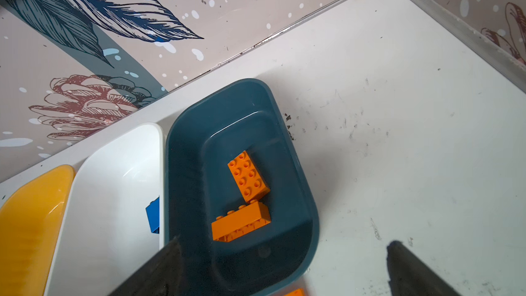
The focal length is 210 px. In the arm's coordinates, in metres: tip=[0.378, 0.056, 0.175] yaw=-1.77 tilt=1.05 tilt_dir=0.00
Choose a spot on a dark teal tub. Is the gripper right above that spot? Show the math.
Dark teal tub: pixel (234, 272)
Spot straight below the gripper: (333, 261)
Error right in the picture ≈ -0.117 m
Error up in the picture ≈ -0.008 m
Picture right, in the arm's axes = (cos(yaw), sin(yaw)) = (cos(-1.77), sin(-1.77)) = (-0.198, -0.980)
Picture up, in the arm's axes = (-sin(yaw), cos(yaw)) = (0.980, -0.198)
Move = error right * picture right + error up * picture up = -0.117 * (-0.198, -0.980) + (-0.008) * (0.980, -0.198) = (0.015, 0.116) m
New position = tip + move = (0.378, 0.056) + (0.015, 0.116) = (0.393, 0.172) m
Distance to move = sqrt(0.015^2 + 0.116^2) = 0.117 m
Lined up (within 0.02 m)? 0.117 >= 0.02, so no
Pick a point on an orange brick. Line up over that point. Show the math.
Orange brick: pixel (251, 217)
Spot straight below the gripper: (333, 261)
Error right in the picture ≈ -0.083 m
Error up in the picture ≈ 0.042 m
Picture right, in the arm's axes = (cos(yaw), sin(yaw)) = (cos(-1.77), sin(-1.77)) = (-0.198, -0.980)
Picture up, in the arm's axes = (-sin(yaw), cos(yaw)) = (0.980, -0.198)
Move = error right * picture right + error up * picture up = -0.083 * (-0.198, -0.980) + 0.042 * (0.980, -0.198) = (0.058, 0.073) m
New position = tip + move = (0.378, 0.056) + (0.058, 0.073) = (0.436, 0.129) m
Distance to move = sqrt(0.058^2 + 0.073^2) = 0.093 m
Already lined up (within 0.02 m)? 0.093 >= 0.02, so no
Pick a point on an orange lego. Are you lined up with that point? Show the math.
Orange lego: pixel (253, 187)
Spot straight below the gripper: (333, 261)
Error right in the picture ≈ -0.088 m
Error up in the picture ≈ 0.078 m
Picture right, in the arm's axes = (cos(yaw), sin(yaw)) = (cos(-1.77), sin(-1.77)) = (-0.198, -0.980)
Picture up, in the arm's axes = (-sin(yaw), cos(yaw)) = (0.980, -0.198)
Move = error right * picture right + error up * picture up = -0.088 * (-0.198, -0.980) + 0.078 * (0.980, -0.198) = (0.094, 0.071) m
New position = tip + move = (0.378, 0.056) + (0.094, 0.071) = (0.472, 0.127) m
Distance to move = sqrt(0.094^2 + 0.071^2) = 0.118 m
Lined up (within 0.02 m)? 0.118 >= 0.02, so no
